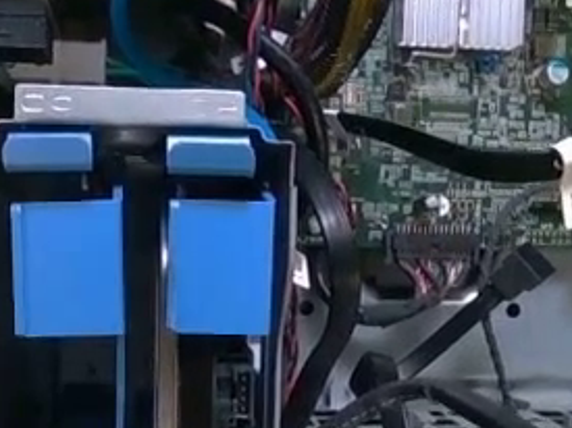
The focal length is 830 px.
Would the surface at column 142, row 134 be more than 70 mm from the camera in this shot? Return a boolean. True
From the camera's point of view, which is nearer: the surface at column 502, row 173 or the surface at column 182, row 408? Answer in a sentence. It's the surface at column 182, row 408.
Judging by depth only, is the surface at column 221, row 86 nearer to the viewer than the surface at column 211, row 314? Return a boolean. False
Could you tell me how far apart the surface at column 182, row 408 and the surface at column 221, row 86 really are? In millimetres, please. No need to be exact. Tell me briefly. Around 92 mm, point to point.
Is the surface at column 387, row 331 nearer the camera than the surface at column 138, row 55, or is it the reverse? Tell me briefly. Going with the surface at column 138, row 55.
